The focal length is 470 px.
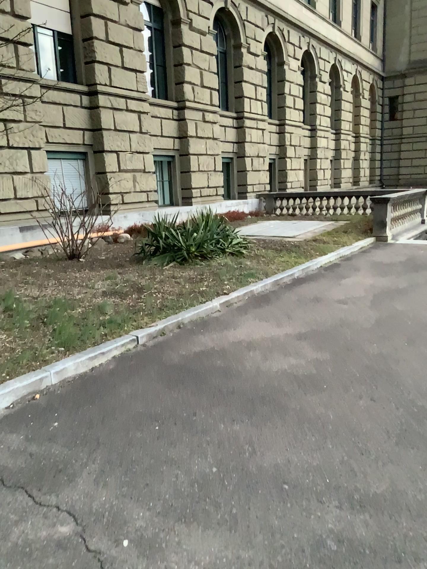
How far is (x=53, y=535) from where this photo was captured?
6.91 ft

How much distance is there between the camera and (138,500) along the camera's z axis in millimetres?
2326

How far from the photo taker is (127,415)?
124 inches

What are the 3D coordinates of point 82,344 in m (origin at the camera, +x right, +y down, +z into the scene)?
(-1.18, 0.60, 4.29)

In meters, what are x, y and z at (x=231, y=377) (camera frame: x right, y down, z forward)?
(0.15, 0.78, 3.72)

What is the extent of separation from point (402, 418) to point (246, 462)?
114cm

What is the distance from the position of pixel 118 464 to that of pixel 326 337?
2.56 m

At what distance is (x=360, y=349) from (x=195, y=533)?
261 centimetres

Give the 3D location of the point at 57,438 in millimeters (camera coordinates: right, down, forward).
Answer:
(-946, 976, 2893)

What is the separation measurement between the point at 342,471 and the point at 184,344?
2.19 meters

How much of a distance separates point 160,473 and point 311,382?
151cm

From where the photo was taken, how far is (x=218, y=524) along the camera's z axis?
217 cm

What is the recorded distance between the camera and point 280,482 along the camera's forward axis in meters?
2.45

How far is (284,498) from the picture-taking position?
92.0 inches

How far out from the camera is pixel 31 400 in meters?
3.41

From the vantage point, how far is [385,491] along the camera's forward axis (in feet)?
7.81

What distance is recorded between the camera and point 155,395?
135 inches
